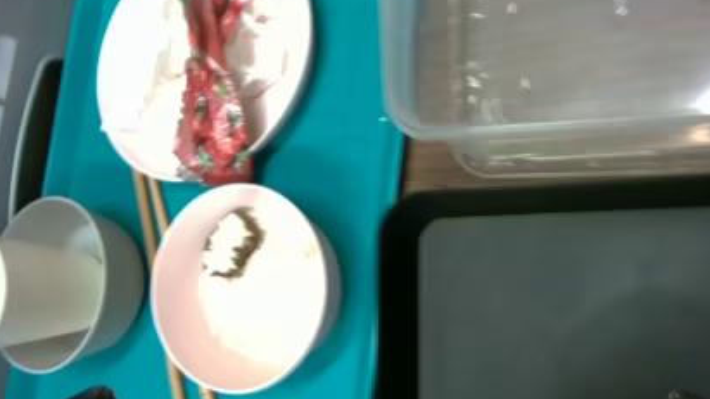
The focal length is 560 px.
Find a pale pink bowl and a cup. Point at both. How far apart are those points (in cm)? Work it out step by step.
Pale pink bowl: at (228, 372), depth ≈ 33.1 cm
Cup: at (14, 296), depth ≈ 33.9 cm
Offset across the image ≈ 14.1 cm
Depth offset = 33.9 − 33.1 = 0.8 cm
Total distance = √(offset across the image² + depth offset²) = √(14.1² + 0.8²) = 14.1 cm
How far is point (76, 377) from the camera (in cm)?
42.2
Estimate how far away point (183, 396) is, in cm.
38.0
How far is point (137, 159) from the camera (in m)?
0.402
